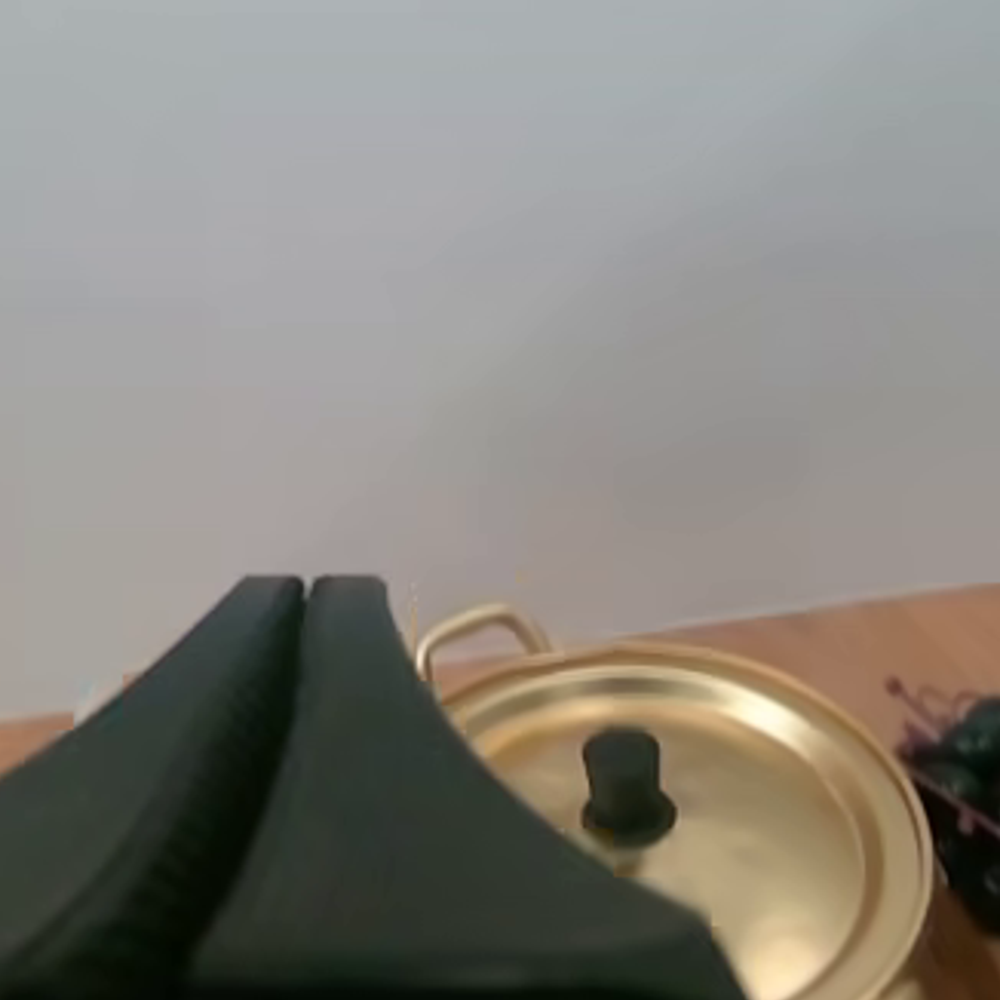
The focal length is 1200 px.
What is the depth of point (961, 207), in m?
0.510
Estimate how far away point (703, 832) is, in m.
0.344
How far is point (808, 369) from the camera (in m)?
0.531
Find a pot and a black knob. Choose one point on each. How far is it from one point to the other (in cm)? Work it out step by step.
Pot: pixel (713, 780), depth ≈ 36.5 cm
Black knob: pixel (633, 811), depth ≈ 34.1 cm
Difference in the image plane ≈ 2.8 cm
Depth difference = 36.5 − 34.1 = 2.4 cm
Straight-line distance = √(difference in the image plane² + depth difference²) = √(2.8² + 2.4²) = 3.7 cm
